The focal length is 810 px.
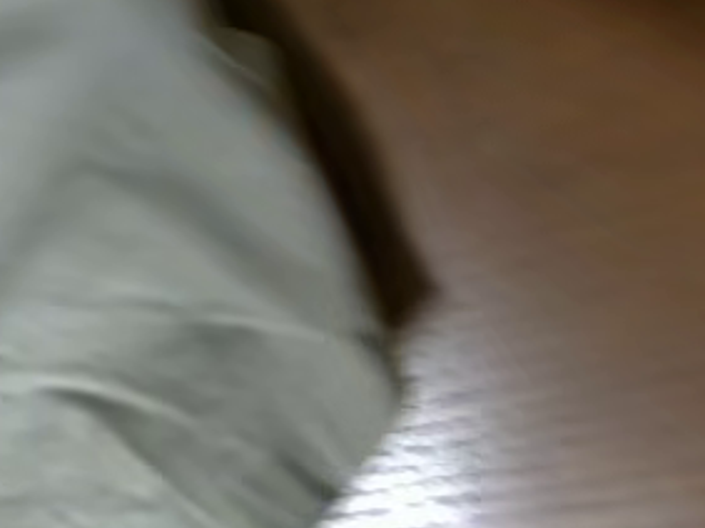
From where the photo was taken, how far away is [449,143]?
17.4cm

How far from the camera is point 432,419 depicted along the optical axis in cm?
19.0

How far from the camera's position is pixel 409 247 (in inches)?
7.14

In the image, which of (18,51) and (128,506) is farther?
(128,506)

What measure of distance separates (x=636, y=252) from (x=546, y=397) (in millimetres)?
38

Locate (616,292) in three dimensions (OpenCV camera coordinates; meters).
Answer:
(0.056, 0.006, 0.175)

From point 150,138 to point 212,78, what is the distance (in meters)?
0.021

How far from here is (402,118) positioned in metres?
0.175

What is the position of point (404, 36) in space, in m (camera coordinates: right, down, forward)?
(0.011, -0.048, 0.171)

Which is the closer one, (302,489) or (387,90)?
(387,90)

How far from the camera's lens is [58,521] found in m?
0.218

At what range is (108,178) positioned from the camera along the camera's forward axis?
19.1 cm

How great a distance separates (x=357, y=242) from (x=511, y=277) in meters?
0.035

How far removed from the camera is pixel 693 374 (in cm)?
17.6

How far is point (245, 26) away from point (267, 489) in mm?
112

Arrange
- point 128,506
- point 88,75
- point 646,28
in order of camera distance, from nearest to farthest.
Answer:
point 646,28 → point 88,75 → point 128,506

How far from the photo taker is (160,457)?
20.6 cm

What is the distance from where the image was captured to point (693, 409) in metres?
0.177

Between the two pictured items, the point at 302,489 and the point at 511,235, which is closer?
the point at 511,235

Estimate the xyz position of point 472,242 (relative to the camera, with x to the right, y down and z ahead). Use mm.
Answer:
(26, -5, 178)

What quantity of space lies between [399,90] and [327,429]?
0.268ft

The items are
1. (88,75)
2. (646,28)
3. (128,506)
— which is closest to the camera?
(646,28)

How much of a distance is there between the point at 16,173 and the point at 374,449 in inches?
4.37
